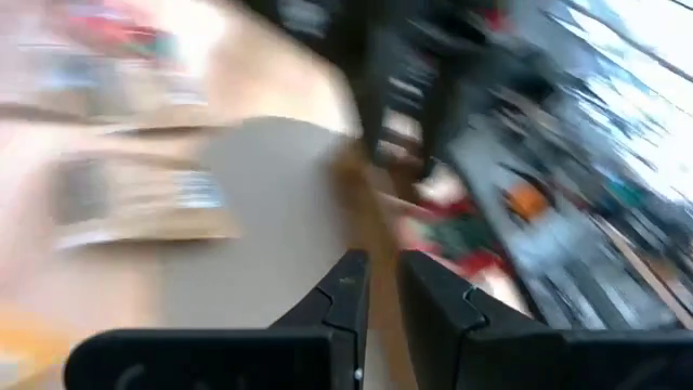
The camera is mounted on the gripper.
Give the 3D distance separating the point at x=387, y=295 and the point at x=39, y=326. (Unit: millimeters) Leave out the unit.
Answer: 194
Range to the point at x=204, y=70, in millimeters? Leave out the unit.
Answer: 309
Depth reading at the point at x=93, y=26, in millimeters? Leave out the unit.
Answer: 244
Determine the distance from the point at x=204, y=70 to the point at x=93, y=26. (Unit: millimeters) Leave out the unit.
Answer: 83
